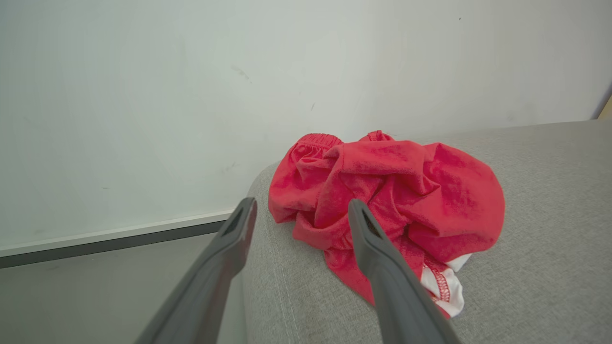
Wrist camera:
How far does the spot at pixel (440,214) lie from the point of view of this shot? In mm, please. No need to be exact.
160
I wonder if the dark skirting at pixel (119,242) is further away from the camera than the spot at pixel (121,51).
yes
Need depth of the spot at pixel (224,196) from the camera. In mm, please. No need to be exact.
640
How far off is the spot at pixel (266,310) from whoever took this picture? In mm, please. No need to be exact.
202
